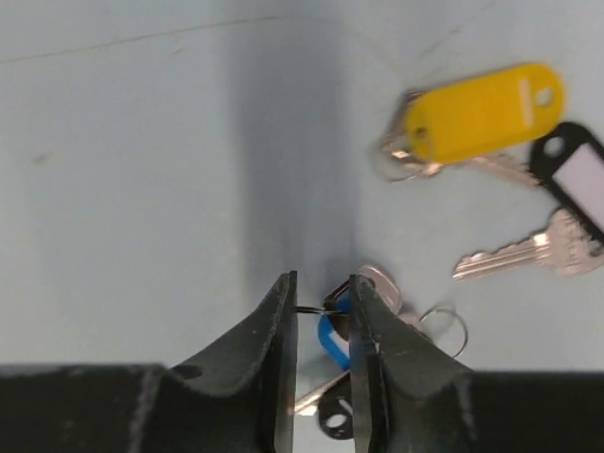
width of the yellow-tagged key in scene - 0.9 inches
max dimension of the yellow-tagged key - 2.0 inches
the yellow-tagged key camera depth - 5.6 inches
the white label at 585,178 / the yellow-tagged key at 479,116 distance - 1.7 inches
